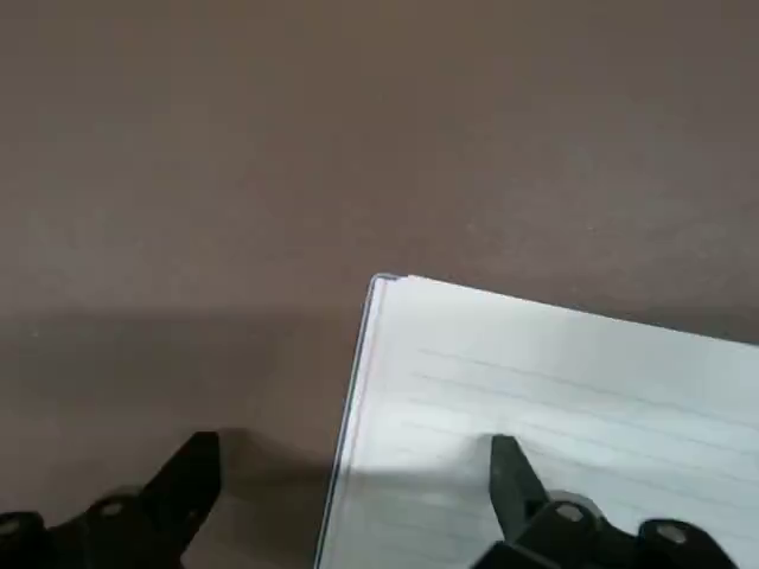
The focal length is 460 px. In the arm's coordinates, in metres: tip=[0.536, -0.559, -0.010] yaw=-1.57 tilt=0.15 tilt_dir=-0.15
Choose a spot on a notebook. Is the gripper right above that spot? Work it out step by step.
Notebook: pixel (633, 417)
Going straight down, the gripper lands at: (357, 440)
Error right in the picture ~ 0.086 m
Error up in the picture ~ 0.012 m
Picture right, in the arm's axes = (cos(yaw), sin(yaw)) = (cos(-1.57), sin(-1.57)) = (0.001, -1.000)
Picture up, in the arm's axes = (-sin(yaw), cos(yaw)) = (1.000, 0.001)
Move = error right * picture right + error up * picture up = 0.086 * (0.001, -1.000) + 0.012 * (1.000, 0.001) = (0.012, -0.086) m
Goal = tip + move = (0.536, -0.559) + (0.012, -0.086) = (0.548, -0.645) m
Distance to move = sqrt(0.012**2 + (-0.086)**2) = 0.087 m
Lined up (within 0.02 m)? 0.087 >= 0.02, so no
